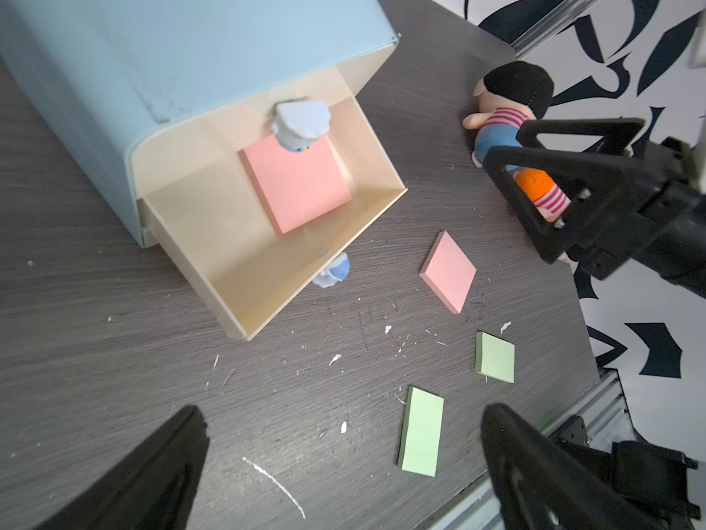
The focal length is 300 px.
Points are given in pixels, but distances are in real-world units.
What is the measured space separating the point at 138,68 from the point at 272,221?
0.433 ft

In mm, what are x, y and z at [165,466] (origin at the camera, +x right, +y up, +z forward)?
(-48, -48, 75)

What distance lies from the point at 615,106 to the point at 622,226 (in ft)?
2.26

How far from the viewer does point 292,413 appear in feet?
0.88

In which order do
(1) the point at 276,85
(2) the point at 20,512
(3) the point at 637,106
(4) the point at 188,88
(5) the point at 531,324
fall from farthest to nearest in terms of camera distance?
(3) the point at 637,106
(5) the point at 531,324
(2) the point at 20,512
(1) the point at 276,85
(4) the point at 188,88

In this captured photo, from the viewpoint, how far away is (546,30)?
71.1cm

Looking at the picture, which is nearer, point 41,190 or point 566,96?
point 41,190

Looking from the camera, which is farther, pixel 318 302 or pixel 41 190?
pixel 318 302

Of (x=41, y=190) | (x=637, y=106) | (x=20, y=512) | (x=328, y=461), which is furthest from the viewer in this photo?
(x=637, y=106)

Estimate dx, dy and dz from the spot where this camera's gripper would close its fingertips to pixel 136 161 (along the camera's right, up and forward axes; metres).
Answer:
(-0.078, 0.084, 0.010)

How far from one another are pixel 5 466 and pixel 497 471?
10.46 inches

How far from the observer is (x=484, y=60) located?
612 mm

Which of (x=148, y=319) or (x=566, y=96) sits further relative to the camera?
(x=566, y=96)

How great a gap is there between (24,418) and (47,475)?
36 millimetres

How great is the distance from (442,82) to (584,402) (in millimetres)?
599

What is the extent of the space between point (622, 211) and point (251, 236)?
0.760 feet

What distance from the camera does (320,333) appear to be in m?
0.30

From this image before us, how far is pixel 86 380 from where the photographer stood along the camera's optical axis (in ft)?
0.64

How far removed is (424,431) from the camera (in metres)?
0.34

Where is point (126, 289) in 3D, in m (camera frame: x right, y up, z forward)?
(-0.171, -0.017, 0.215)

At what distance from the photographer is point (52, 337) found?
0.19m

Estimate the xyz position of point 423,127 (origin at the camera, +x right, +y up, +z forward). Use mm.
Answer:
(108, 198, 456)

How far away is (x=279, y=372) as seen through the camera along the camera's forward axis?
26.9 centimetres

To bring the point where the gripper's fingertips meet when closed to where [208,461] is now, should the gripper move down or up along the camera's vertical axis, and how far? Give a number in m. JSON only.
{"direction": "down", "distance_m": 0.094}

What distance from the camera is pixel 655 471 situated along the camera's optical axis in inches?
14.64

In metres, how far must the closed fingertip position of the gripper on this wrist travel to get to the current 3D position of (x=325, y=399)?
0.21

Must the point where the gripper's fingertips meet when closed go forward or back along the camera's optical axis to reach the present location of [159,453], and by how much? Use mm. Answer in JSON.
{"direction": "back", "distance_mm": 24}
